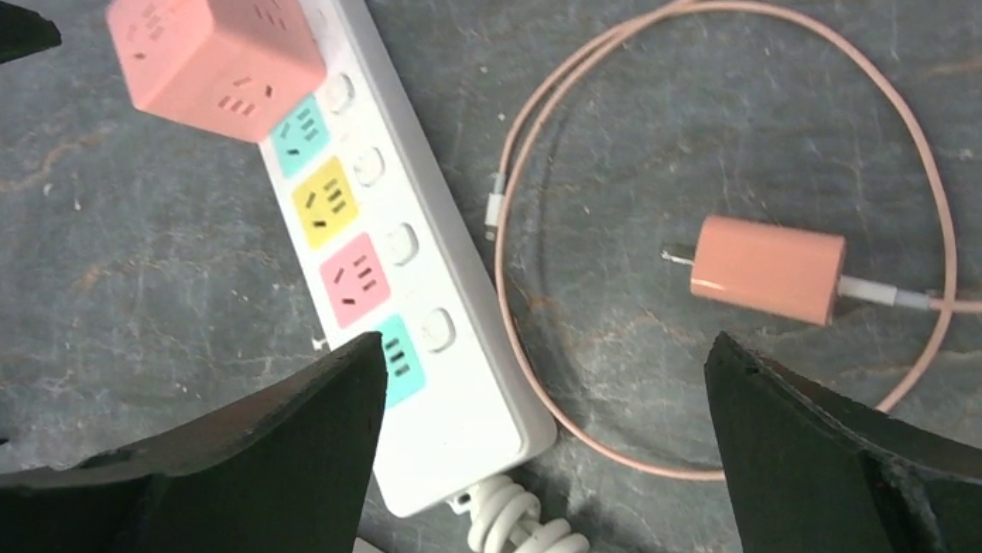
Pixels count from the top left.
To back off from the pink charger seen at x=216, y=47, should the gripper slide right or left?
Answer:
right
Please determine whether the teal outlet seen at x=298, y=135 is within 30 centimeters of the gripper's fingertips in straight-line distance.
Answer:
Yes
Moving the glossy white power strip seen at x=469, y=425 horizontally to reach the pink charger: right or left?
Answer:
left
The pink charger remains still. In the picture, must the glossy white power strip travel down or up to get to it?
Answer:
up
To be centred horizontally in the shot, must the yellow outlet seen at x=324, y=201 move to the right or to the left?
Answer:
right
